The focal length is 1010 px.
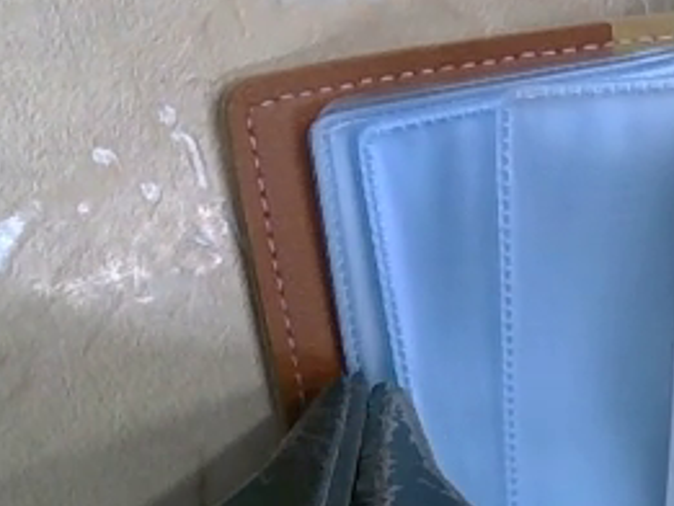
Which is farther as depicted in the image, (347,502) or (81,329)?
(81,329)

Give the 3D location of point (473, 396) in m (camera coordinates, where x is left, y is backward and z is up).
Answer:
(-0.021, -0.150, -0.021)

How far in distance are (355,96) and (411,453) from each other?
5.2cm

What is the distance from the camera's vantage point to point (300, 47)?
14.2 centimetres

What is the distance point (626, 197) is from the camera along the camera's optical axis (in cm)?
13.8

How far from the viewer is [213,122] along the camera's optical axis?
13.7cm

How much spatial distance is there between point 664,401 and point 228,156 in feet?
0.242

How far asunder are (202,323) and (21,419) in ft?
0.086

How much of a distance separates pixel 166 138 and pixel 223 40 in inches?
0.61

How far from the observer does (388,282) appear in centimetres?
14.3

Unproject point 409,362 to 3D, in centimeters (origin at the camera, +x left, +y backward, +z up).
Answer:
(-1.1, -14.8, -1.6)

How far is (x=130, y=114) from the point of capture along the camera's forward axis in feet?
0.425

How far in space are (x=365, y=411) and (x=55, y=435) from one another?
0.039 metres

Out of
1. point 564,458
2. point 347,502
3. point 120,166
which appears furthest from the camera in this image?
point 564,458

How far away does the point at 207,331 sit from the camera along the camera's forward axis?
0.461 feet

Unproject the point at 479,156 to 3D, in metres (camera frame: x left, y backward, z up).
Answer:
(-0.020, -0.139, 0.014)

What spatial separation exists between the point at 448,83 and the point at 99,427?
0.066 metres

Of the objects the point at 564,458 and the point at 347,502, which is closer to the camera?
the point at 347,502

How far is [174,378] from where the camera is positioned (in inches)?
5.46

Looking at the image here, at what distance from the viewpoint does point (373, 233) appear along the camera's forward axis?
141 millimetres

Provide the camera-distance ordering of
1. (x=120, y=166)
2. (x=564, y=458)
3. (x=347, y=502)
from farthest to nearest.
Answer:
1. (x=564, y=458)
2. (x=120, y=166)
3. (x=347, y=502)

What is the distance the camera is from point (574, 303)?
0.474 feet
